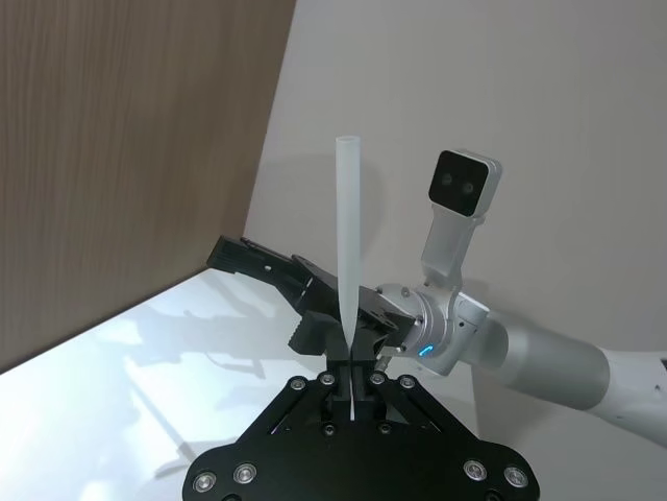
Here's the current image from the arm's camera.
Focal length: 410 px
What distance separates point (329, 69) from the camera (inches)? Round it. 29 in
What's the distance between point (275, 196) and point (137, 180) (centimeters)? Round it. 35 cm
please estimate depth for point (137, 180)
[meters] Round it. 0.49 m
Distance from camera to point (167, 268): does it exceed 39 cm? yes
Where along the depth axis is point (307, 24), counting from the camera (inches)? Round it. 28 in
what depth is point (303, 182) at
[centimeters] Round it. 80 cm
